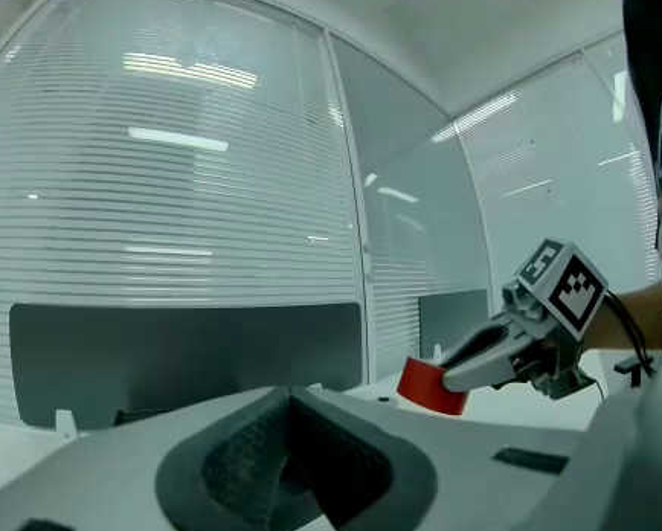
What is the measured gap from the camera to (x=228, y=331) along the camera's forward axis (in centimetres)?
41.3

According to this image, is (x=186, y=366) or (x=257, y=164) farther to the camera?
(x=257, y=164)

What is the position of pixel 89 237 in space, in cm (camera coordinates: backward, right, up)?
(-30.3, -47.2, 6.1)

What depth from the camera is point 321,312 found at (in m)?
0.556

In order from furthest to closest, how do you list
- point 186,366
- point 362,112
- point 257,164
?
1. point 362,112
2. point 257,164
3. point 186,366

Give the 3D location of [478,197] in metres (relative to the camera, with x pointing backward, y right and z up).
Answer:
(-1.569, 1.088, 0.490)

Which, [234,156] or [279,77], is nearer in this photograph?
[234,156]

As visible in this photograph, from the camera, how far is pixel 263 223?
0.549 metres

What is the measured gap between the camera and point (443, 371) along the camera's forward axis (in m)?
0.226

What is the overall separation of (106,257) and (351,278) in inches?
24.62

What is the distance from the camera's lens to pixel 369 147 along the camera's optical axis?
34.36 inches

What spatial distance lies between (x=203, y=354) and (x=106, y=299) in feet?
0.744

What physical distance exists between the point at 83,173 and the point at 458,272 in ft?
4.809

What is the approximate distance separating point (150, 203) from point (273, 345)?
41.5cm

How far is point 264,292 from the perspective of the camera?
523 millimetres

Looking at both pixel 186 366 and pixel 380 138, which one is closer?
pixel 186 366

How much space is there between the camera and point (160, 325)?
0.337m

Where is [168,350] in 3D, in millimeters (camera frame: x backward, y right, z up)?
(-338, -291, -157)

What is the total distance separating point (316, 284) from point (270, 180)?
0.306 metres

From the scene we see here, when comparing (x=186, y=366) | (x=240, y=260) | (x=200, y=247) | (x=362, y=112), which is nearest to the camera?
(x=186, y=366)

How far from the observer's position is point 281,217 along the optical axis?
58.3cm

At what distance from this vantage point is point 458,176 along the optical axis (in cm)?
143.0

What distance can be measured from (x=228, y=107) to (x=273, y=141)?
0.547ft
